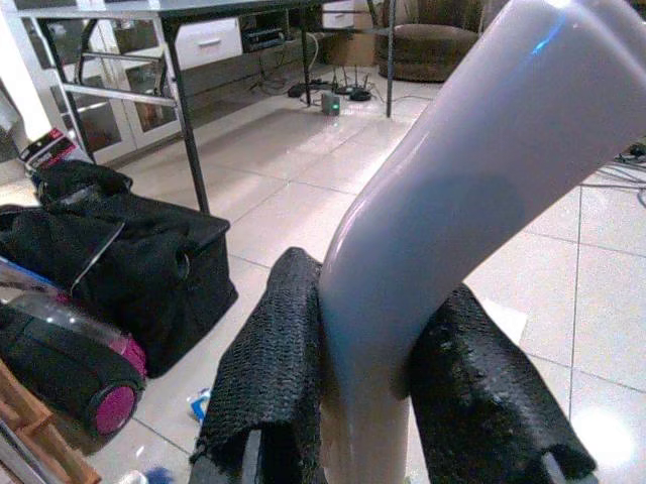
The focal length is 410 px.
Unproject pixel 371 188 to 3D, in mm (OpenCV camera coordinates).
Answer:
(8, -9, 70)

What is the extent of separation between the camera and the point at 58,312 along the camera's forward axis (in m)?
0.699

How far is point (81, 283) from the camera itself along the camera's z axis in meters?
0.724

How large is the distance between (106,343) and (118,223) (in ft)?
0.762

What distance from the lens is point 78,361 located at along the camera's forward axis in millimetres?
696

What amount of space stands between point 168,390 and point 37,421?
346mm

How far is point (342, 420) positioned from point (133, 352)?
0.815m

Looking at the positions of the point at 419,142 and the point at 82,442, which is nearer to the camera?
the point at 419,142

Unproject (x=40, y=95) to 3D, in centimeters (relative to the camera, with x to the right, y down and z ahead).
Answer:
(-105.3, -54.5, 152.1)

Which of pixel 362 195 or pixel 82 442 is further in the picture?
pixel 82 442

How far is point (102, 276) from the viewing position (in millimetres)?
736

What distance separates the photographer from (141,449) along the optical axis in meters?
0.762

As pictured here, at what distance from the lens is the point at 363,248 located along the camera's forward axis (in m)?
0.066

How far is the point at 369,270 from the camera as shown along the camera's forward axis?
6.5cm

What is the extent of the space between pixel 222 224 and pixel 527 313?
2.541ft

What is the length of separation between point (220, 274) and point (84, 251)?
0.309 meters

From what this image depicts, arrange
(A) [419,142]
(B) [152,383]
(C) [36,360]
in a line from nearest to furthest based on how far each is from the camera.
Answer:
(A) [419,142] → (C) [36,360] → (B) [152,383]

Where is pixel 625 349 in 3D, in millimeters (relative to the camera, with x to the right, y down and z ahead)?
(672, 242, 902)

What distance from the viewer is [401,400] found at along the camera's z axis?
0.270 ft

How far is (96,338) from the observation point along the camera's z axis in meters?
0.719

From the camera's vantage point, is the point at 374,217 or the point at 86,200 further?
the point at 86,200

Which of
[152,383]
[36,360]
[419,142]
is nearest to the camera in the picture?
[419,142]

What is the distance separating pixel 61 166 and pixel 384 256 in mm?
1324
